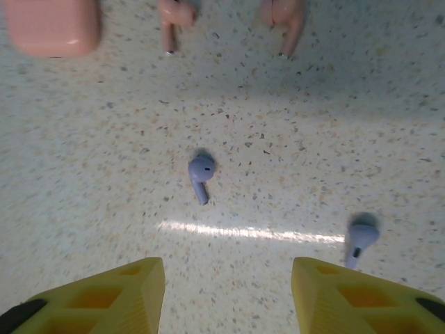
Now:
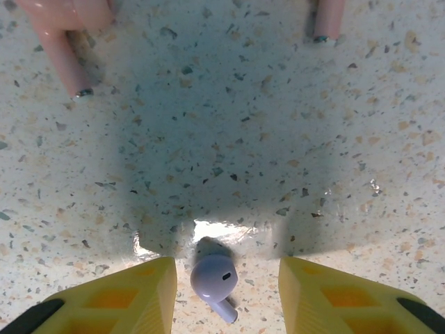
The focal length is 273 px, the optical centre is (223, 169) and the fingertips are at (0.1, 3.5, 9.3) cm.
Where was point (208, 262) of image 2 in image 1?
[200, 159]
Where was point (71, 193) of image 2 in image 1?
[145, 102]
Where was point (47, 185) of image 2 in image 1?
[136, 95]
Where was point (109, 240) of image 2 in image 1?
[154, 134]
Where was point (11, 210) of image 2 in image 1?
[114, 103]
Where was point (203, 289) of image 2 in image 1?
[193, 172]
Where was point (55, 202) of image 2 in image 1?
[136, 105]
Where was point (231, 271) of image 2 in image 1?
[210, 168]
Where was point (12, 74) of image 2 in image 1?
[142, 37]
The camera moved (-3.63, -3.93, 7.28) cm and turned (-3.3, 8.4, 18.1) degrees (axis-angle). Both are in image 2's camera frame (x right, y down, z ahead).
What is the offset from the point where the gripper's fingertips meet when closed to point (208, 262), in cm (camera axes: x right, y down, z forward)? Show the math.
Match in image 1: (200, 159)
Lens distortion: small
With the camera's turn undone = (200, 159) rotated by (3.3, -8.4, -18.1) degrees = (155, 157)
Parallax in y = 157 - 262 = -105 px
Pixels from centre = 157 - 169 = -12 px
Depth = (focal length * move down - pixels from centre * move ahead) / parallax = (273 * (-3.93) - (-12) * 7.28) / (-105) = (-1072.89 - (-87.36)) / (-105) = -985.53 / (-105) = 9.4 cm
Right of the camera = (x - centre x) * depth / focal length = (208 - 223) * 9.4 / 273 = -0.5 cm
Down from the camera = (y - centre y) * depth / focal length = (262 - 169) * 9.4 / 273 = 3.2 cm
From the fingertips = (right, down, depth) - fingertips = (-0.5, 3.2, 9.4) - (0.1, 3.5, 9.3) = (-0.6, -0.3, 0.1) cm
Between the fingers? yes
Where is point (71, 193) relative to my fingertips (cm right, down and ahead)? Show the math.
Match in image 1: (145, 102)
Lens distortion: small
With the camera's turn undone = (145, 102) rotated by (3.3, -8.4, -18.1) degrees = (77, 117)
Parallax in y = 117 - 193 = -76 px
Pixels from centre = 117 - 169 = -52 px
Depth = (focal length * move down - pixels from centre * move ahead) / parallax = (273 * (-3.93) - (-52) * 7.28) / (-76) = (-1072.89 - (-378.56)) / (-76) = -694.33 / (-76) = 9.1 cm
Right of the camera = (x - centre x) * depth / focal length = (71 - 223) * 9.1 / 273 = -5.1 cm
Down from the camera = (y - centre y) * depth / focal length = (193 - 169) * 9.1 / 273 = 0.8 cm
From the fingertips = (right, down, depth) - fingertips = (-5.1, 0.8, 9.1) - (0.1, 3.5, 9.3) = (-5.2, -2.7, -0.2) cm
Between the fingers? no
